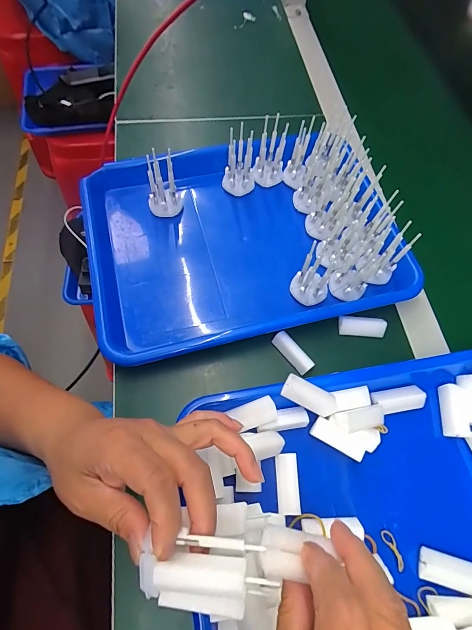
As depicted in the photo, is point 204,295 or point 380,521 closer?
point 380,521

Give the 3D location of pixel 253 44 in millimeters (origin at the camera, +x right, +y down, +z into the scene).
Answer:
(31, -478, 601)

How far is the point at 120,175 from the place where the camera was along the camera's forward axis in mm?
395

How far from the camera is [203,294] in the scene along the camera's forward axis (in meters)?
0.360

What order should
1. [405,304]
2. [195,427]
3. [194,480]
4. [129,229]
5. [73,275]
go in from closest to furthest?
[194,480]
[195,427]
[405,304]
[129,229]
[73,275]

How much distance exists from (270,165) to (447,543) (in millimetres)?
417

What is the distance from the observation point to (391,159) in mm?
703

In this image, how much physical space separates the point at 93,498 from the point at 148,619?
0.824ft

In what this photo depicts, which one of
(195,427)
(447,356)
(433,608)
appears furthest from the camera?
(447,356)

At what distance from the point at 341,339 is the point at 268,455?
14.1cm

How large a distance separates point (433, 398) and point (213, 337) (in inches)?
8.99

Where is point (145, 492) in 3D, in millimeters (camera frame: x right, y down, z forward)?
(-46, 90, 173)

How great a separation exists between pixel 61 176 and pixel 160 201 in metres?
0.663

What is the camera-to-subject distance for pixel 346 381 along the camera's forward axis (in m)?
0.306

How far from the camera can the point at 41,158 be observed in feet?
4.007

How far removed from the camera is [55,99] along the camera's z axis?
78.8 centimetres

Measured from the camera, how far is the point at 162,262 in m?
0.381

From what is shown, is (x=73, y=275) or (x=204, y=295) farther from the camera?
(x=73, y=275)

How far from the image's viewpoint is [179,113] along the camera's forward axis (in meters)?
0.466

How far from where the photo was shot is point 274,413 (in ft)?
0.948

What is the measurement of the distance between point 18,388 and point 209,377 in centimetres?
16.4

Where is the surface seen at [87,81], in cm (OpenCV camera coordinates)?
(-34.9, -54.9, 80.1)

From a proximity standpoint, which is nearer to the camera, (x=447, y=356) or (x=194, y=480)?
(x=194, y=480)
